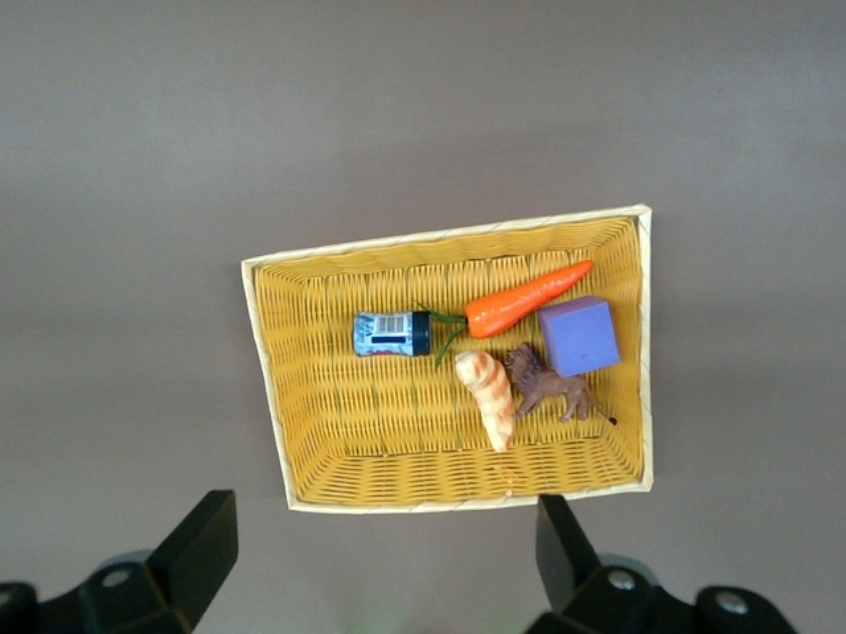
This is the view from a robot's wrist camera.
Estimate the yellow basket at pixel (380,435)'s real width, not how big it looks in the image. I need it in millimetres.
The yellow basket at pixel (380,435): about 382 mm.
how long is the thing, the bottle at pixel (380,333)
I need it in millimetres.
Best guess, 79 mm.
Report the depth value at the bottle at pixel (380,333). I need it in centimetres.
I'd estimate 51.8 cm.
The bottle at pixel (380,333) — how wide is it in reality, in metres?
My estimate is 0.042 m.
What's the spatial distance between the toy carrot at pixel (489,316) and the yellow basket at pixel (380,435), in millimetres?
194 mm or so.
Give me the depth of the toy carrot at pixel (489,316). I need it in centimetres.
It's about 52.1 cm away.
